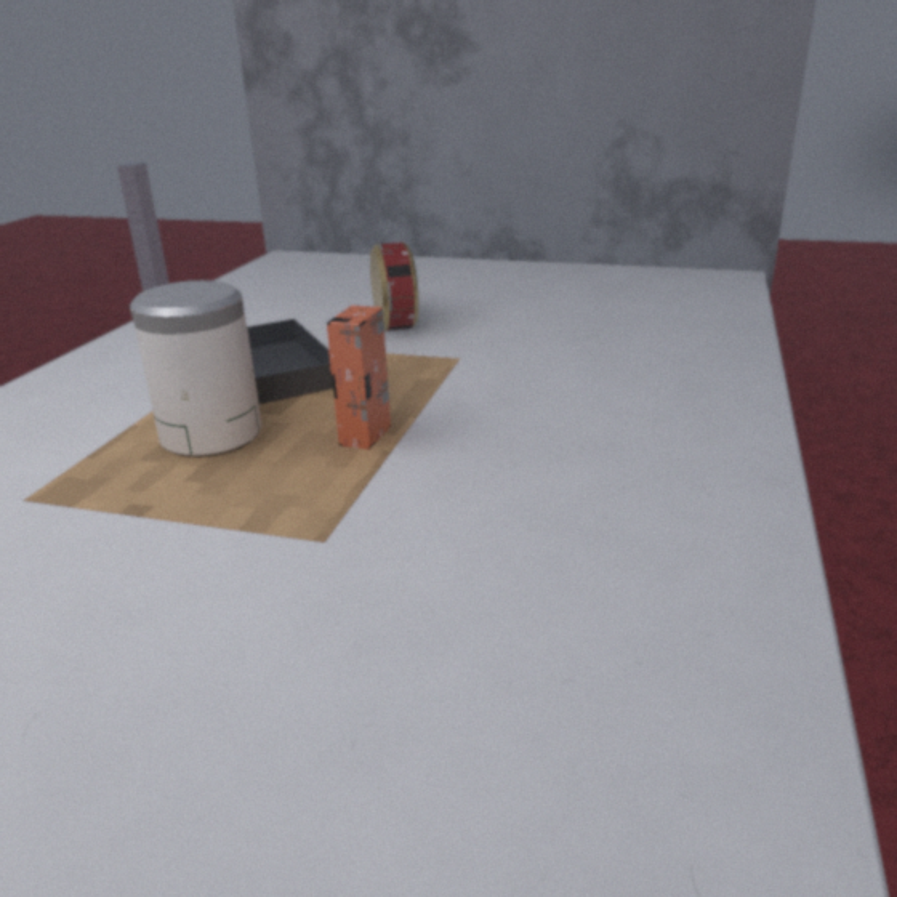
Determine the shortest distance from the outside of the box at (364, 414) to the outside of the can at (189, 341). Around 6 centimetres
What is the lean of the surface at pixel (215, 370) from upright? Around 0°
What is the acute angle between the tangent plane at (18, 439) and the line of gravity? Around 90°
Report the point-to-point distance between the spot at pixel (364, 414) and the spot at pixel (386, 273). Around 24 centimetres
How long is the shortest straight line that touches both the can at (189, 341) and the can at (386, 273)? Around 20 centimetres
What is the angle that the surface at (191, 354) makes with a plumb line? Around 0°
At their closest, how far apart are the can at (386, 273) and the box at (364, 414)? Around 18 centimetres
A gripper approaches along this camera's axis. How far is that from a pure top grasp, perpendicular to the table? Around 63°
